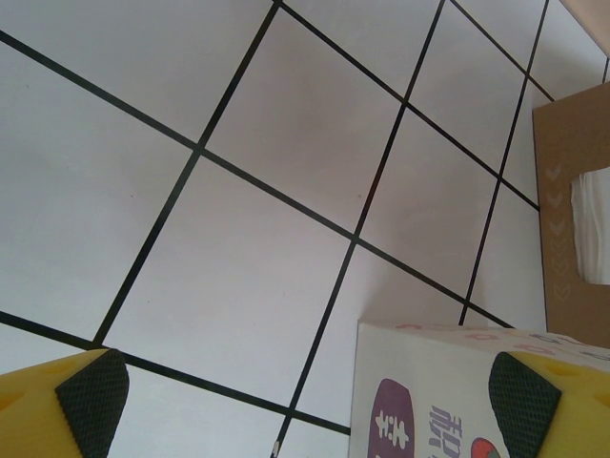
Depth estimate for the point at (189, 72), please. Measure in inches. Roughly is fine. 7 inches
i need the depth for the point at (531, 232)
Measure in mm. 294 millimetres
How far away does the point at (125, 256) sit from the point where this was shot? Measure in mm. 166 millimetres
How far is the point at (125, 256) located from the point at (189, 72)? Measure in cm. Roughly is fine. 9 centimetres
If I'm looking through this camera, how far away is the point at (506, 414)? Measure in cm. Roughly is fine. 9 centimetres
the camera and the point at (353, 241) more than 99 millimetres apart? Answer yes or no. yes
